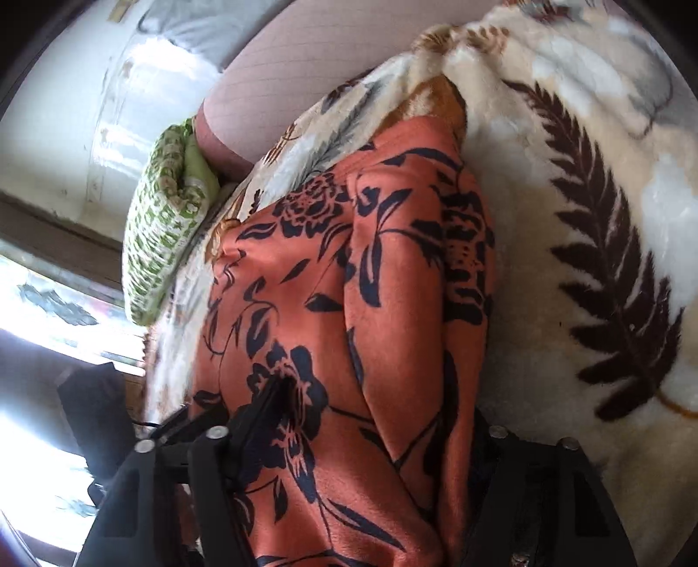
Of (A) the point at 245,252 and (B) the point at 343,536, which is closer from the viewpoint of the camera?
(B) the point at 343,536

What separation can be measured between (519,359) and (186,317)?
1.370 feet

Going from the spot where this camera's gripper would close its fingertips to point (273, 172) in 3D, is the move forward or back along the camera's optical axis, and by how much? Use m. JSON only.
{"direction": "forward", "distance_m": 0.176}

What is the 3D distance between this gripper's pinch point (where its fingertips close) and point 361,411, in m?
0.056

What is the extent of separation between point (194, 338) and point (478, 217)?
345 millimetres

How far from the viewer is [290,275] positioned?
119mm

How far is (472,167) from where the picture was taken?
118 mm

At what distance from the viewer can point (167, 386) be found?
0.349 meters

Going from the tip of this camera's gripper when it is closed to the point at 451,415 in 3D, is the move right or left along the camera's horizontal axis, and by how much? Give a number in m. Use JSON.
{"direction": "right", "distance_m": 0.027}

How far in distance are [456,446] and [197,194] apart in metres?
0.585

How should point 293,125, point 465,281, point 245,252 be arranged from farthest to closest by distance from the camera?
point 293,125
point 245,252
point 465,281

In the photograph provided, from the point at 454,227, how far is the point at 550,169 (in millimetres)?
63

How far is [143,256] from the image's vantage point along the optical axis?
0.478 m

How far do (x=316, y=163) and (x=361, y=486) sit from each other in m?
0.254

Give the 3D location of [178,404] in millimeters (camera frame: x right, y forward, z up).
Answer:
(-241, 294, -135)

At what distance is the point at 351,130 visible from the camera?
0.213m

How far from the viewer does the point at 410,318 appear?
74 mm

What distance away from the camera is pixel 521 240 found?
0.302ft

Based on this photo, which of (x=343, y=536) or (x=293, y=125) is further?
(x=293, y=125)

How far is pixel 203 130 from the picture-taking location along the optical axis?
337 millimetres

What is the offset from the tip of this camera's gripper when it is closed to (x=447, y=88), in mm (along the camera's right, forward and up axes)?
(71, 17, 204)

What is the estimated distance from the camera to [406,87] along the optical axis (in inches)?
6.56

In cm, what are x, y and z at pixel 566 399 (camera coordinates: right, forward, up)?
(7.2, 6.6, -3.2)

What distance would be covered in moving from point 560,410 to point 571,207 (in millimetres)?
80

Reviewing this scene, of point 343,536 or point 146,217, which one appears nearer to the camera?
point 343,536

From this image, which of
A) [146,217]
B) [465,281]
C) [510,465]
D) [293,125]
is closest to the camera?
[510,465]

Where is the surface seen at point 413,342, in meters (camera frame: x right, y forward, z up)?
(0.017, 0.072, -0.010)
